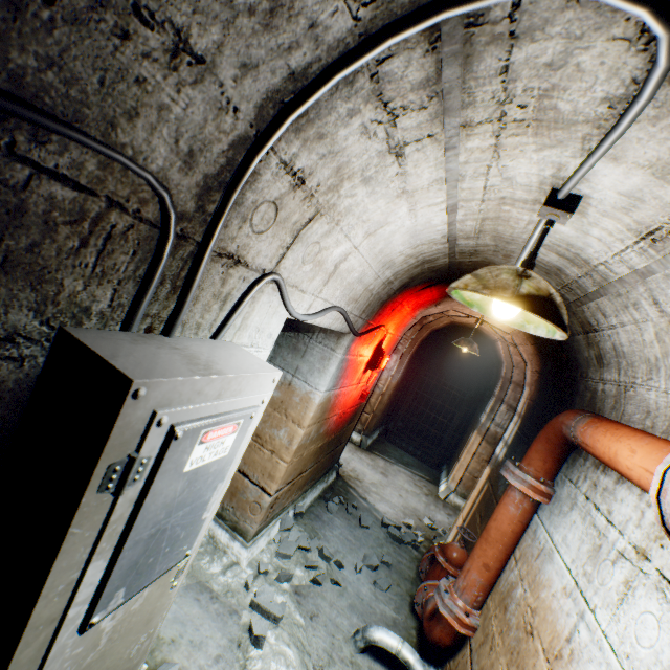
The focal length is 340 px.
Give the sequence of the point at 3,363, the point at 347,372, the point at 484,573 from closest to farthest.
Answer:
the point at 3,363
the point at 484,573
the point at 347,372

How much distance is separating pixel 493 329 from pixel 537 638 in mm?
4343

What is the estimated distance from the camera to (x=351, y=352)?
2893mm

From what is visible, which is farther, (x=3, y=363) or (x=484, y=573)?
(x=484, y=573)

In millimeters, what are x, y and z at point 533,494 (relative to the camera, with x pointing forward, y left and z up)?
(2195, -1300, -1046)

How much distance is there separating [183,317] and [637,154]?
4.65 ft

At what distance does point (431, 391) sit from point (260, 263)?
942cm

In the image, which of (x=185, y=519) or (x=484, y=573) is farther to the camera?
(x=484, y=573)

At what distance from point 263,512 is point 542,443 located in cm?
220

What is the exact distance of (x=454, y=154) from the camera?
121 centimetres

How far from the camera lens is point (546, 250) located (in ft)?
6.19

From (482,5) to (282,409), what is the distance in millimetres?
2587

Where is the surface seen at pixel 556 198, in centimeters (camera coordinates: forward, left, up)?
(129, -86, 53)

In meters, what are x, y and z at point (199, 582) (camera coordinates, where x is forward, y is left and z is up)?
(2.48, 1.00, -1.83)

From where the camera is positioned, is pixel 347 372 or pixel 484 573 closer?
pixel 484 573

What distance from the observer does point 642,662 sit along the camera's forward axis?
1.08 m

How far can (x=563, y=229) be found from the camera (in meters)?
1.59

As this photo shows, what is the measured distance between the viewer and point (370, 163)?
1.18m

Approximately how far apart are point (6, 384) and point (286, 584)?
289 cm

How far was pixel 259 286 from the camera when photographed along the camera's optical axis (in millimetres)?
1251

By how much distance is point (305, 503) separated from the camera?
386 centimetres

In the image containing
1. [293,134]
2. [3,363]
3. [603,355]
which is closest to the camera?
[3,363]

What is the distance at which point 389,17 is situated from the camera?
722mm
